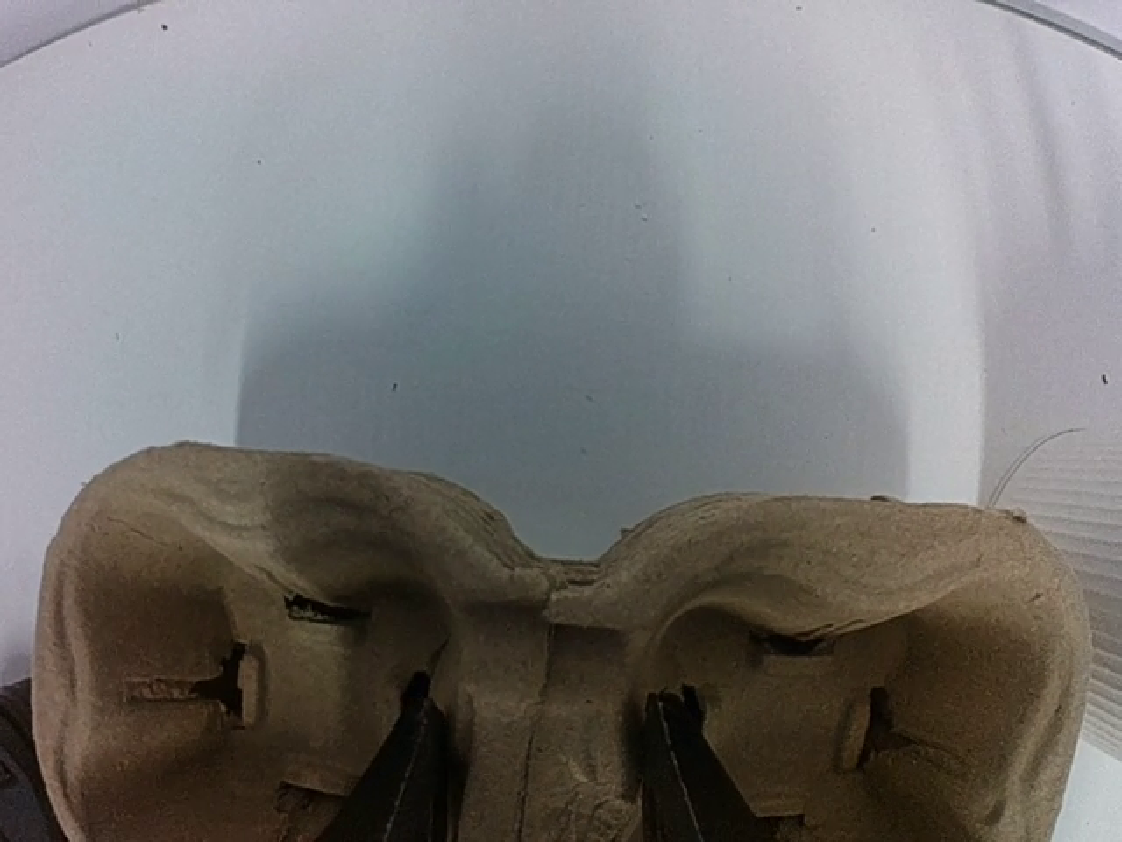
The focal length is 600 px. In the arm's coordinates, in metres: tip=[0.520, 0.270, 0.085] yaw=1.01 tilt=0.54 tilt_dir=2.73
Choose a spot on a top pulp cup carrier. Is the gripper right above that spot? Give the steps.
Top pulp cup carrier: at (544, 614)
Spot straight below the gripper: (544, 729)
Offset right in the picture ≈ 0.000 m
Offset up in the picture ≈ 0.024 m
Picture right, in the arm's axes = (cos(yaw), sin(yaw)) = (cos(1.01), sin(1.01)) = (0.532, 0.847)
Picture up, in the arm's axes = (-sin(yaw), cos(yaw)) = (-0.847, 0.532)
Move = offset right × picture right + offset up × picture up = 0.000 × (0.532, 0.847) + 0.024 × (-0.847, 0.532) = (-0.020, 0.013) m
New position = tip + move = (0.520, 0.270) + (-0.020, 0.013) = (0.500, 0.283) m
Length of the move = √((-0.020)² + 0.013²) = 0.024 m
Lined up (within 0.02 m)? 0.024 ≥ 0.02, so no
